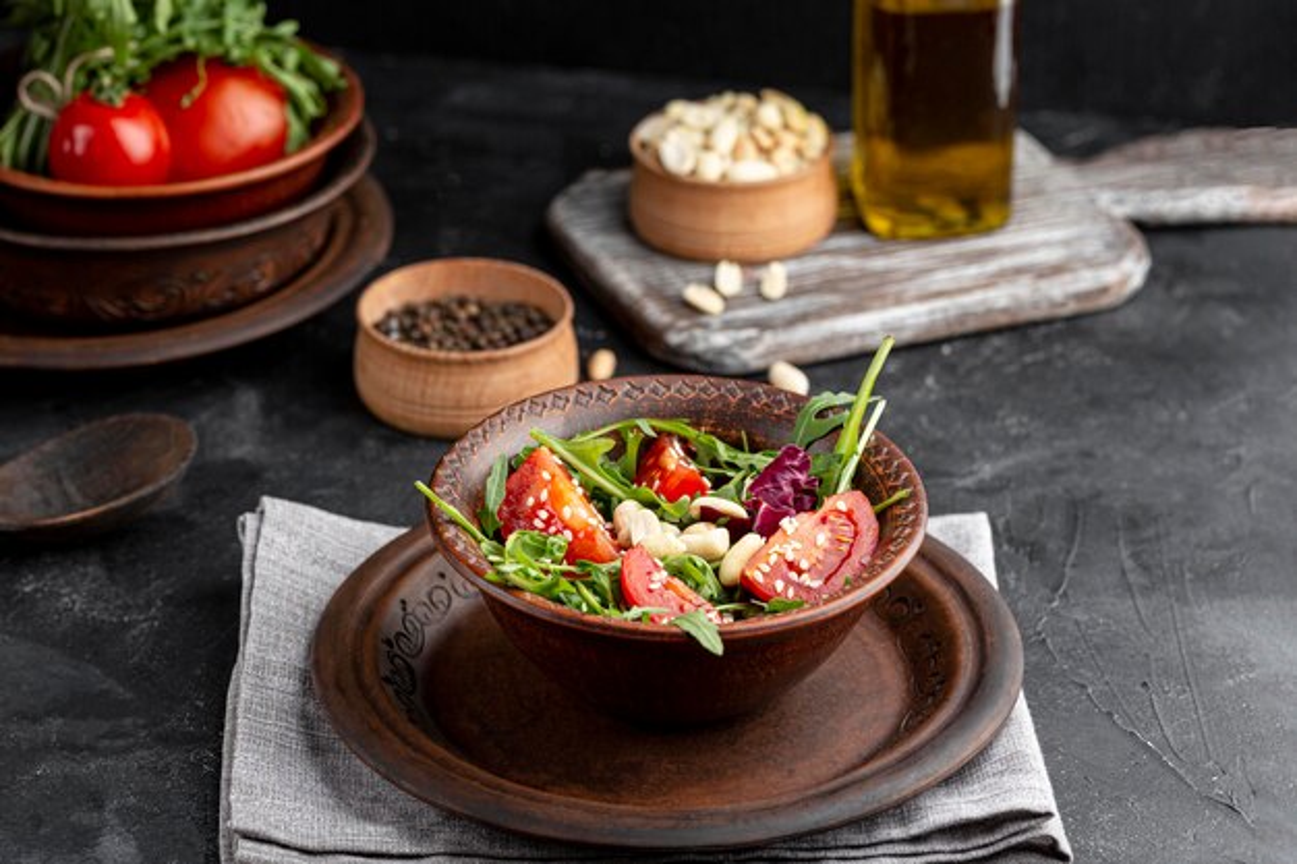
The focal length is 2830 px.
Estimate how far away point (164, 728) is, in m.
0.892
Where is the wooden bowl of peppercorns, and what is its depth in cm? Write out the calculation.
Location: (460, 342)
Edge pixels: (355, 365), (570, 318)
Apparent span = √((570 - 355)² + (365 - 318)²) = 220 px
True span ≈ 8.3 cm
Distance = focal length × true span / apparent span = 2830 × 8.3 / 220 = 106.8 cm
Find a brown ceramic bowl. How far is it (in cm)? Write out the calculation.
Location: (655, 649)
Edge pixels: (427, 512), (879, 591)
Apparent span = √((879 - 427)² + (591 - 512)²) = 459 px
True span ≈ 13.3 cm
Distance = focal length × true span / apparent span = 2830 × 13.3 / 459 = 82.0 cm
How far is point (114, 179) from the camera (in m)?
1.061
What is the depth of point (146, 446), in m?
1.018
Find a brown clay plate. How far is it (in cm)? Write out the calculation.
Location: (647, 778)
Edge pixels: (324, 703), (1007, 715)
Apparent span = √((1007 - 324)² + (715 - 703)²) = 683 px
True span ≈ 20.4 cm
Distance = focal length × true span / apparent span = 2830 × 20.4 / 683 = 84.5 cm
